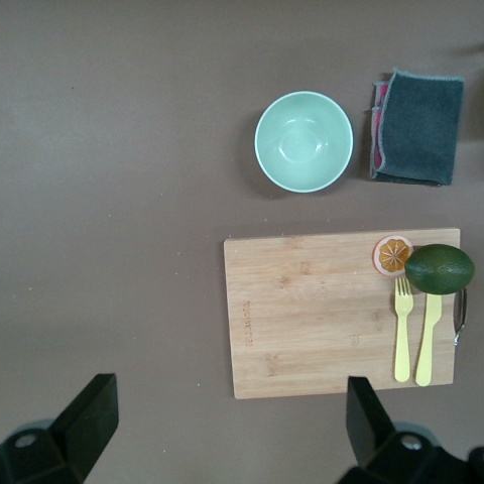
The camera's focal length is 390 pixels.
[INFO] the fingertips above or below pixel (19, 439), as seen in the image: above
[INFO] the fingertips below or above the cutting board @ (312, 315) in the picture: below
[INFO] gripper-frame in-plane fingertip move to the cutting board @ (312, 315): 8.6 cm right / 8.6 cm down
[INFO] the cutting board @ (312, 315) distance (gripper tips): 40.0 cm
